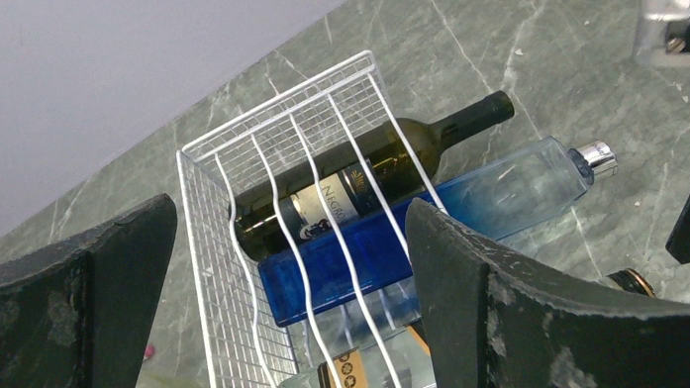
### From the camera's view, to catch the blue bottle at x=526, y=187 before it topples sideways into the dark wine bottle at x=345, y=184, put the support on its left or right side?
Left

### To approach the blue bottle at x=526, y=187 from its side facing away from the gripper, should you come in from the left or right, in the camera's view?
Right

